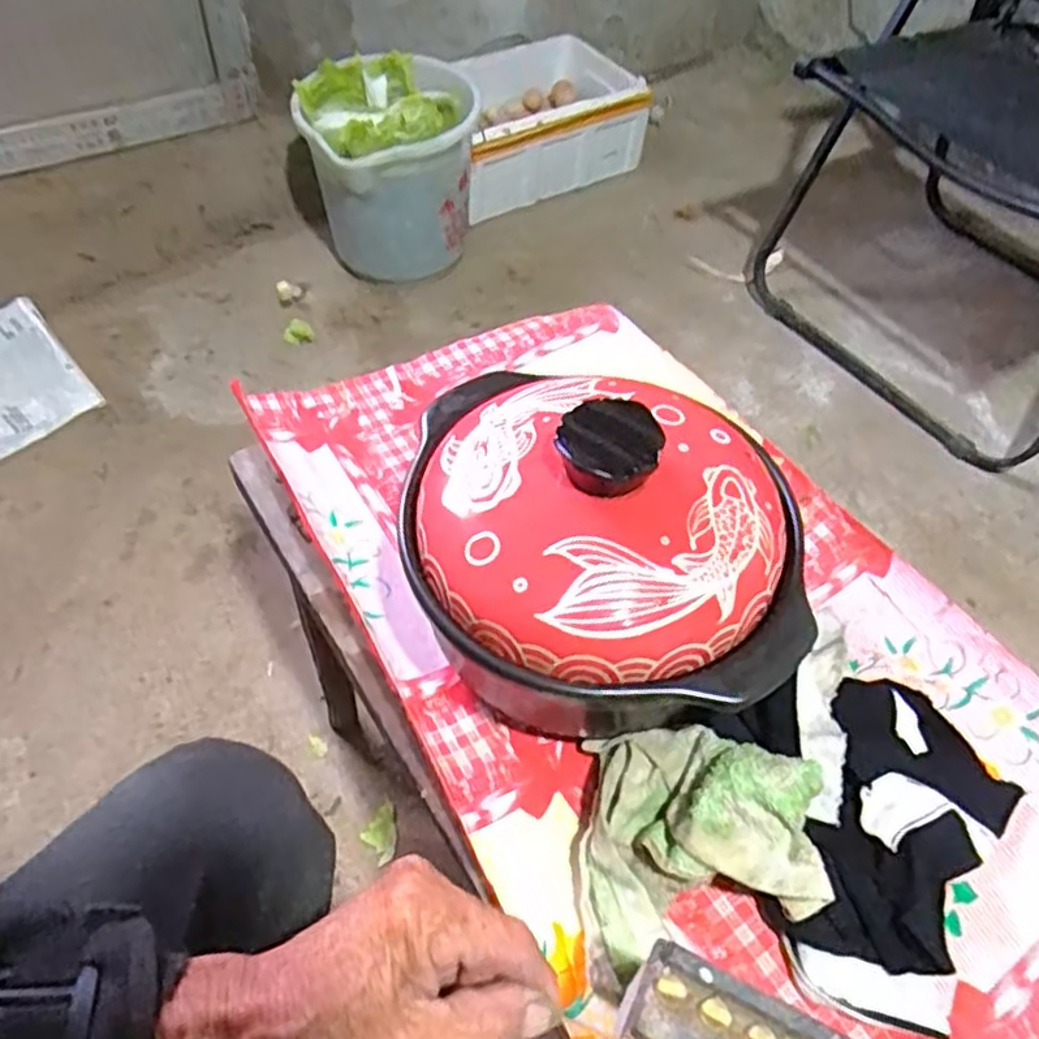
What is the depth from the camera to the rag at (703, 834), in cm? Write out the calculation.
Edge pixels: (614, 738), (614, 998)
True size across the line of sight ≈ 14.6 cm
Size in the image = 998 - 738 = 260 px
Focal length ≈ 820 px
Distance = focal length × true size / size in the image = 820 × 14.6 / 260 = 46.0 cm
